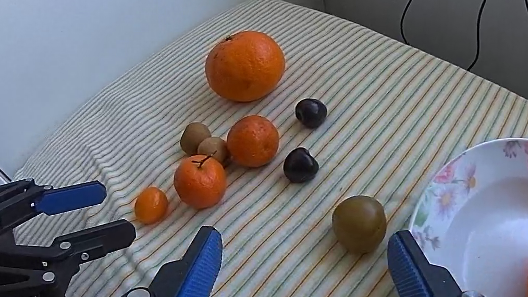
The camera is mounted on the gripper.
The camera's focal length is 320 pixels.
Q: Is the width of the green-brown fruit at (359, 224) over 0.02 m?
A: yes
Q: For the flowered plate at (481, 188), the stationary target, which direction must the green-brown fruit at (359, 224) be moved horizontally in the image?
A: right
